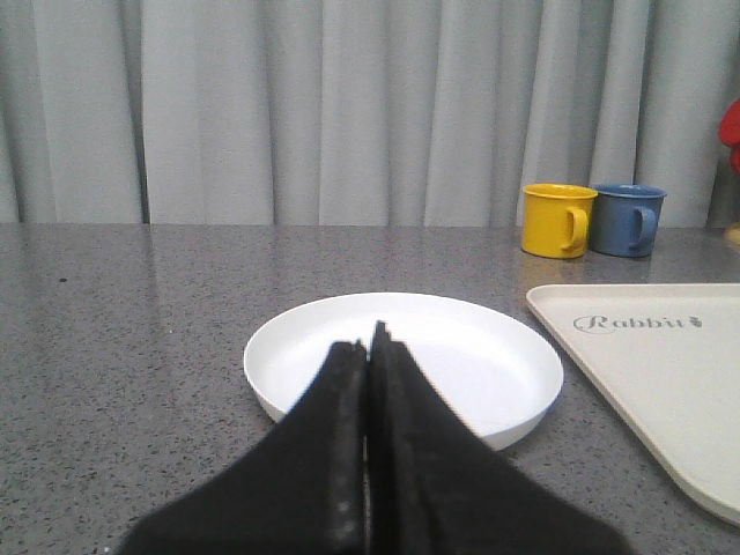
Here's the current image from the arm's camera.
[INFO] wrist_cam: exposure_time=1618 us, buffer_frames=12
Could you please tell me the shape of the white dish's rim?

Round

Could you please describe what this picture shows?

A shallow white dish sits on a dark speckled surface in front of a dark gripper, with a cream-colored board or tray to the right, a yellow mug and a blue mug behind it, and a pale curtain in the background.

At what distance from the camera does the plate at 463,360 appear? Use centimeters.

37.3

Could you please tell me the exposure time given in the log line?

The exposure time is 1618 us.

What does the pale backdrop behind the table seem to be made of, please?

Fabric

